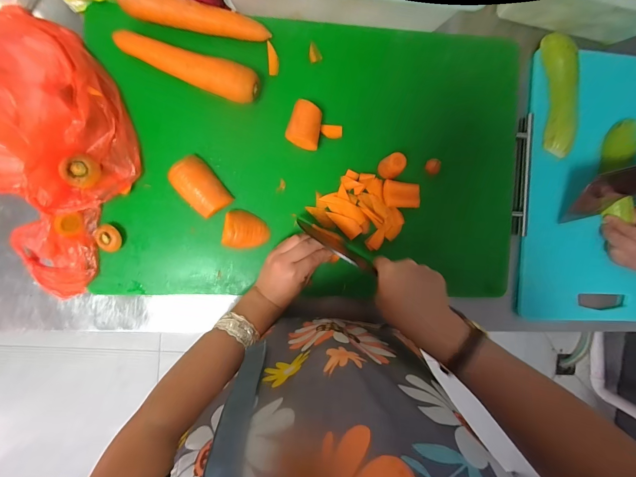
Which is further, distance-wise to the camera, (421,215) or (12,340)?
(12,340)

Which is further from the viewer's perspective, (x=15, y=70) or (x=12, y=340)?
(x=12, y=340)

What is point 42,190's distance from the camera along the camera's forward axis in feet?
1.302

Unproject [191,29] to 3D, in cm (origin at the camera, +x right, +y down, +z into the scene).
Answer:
(-17.2, -28.5, 42.0)

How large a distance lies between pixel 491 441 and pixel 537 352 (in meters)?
1.280

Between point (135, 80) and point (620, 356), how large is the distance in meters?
1.876

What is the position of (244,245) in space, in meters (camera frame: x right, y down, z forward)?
(-0.106, 0.010, 0.443)

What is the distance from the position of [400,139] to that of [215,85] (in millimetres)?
287

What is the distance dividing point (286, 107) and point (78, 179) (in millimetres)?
302

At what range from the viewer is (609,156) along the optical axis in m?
0.498

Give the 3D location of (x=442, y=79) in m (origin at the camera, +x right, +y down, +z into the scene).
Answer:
(0.193, -0.248, 0.480)

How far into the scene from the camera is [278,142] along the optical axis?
45.8 cm

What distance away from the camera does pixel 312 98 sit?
464 millimetres

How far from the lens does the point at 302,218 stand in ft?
1.515

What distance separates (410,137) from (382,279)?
10.32 inches

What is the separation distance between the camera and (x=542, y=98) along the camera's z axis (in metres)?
0.489

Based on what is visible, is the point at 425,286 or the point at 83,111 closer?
the point at 425,286

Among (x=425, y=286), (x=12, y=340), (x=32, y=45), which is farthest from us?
(x=12, y=340)

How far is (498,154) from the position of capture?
0.476 meters

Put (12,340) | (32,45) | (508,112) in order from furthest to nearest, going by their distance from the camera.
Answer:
1. (12,340)
2. (508,112)
3. (32,45)

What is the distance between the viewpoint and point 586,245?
499mm

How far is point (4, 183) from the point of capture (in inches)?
16.72

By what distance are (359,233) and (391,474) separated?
1.138 feet
